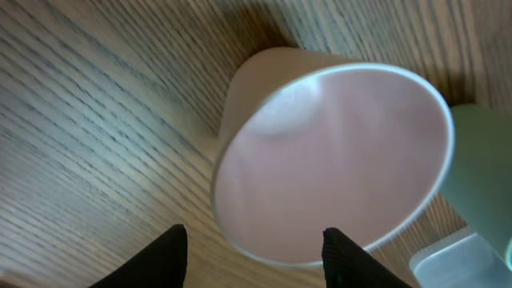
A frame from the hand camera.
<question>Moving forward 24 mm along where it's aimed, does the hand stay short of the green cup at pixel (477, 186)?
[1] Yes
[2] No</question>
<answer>[1]</answer>
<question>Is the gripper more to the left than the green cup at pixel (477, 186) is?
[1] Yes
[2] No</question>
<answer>[1]</answer>
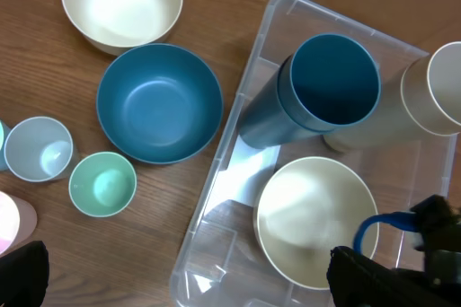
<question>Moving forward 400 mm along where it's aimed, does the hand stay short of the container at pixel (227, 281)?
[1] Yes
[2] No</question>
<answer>[2]</answer>
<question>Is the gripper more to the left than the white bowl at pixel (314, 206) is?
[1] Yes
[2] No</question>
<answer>[1]</answer>
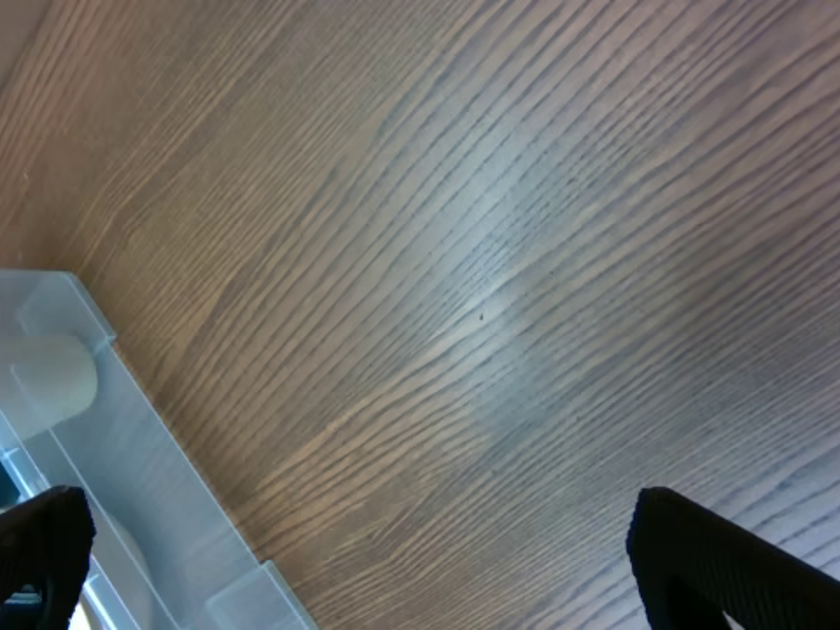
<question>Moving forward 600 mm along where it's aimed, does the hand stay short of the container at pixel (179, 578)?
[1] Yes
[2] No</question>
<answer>[2]</answer>
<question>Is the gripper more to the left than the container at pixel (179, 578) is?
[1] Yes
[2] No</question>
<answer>[2]</answer>
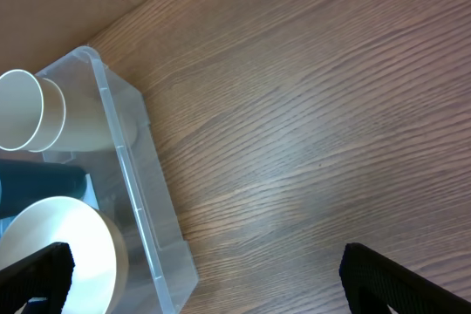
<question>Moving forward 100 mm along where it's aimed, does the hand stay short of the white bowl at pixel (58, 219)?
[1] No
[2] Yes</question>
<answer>[2]</answer>
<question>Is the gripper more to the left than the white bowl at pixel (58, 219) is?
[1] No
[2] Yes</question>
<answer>[1]</answer>
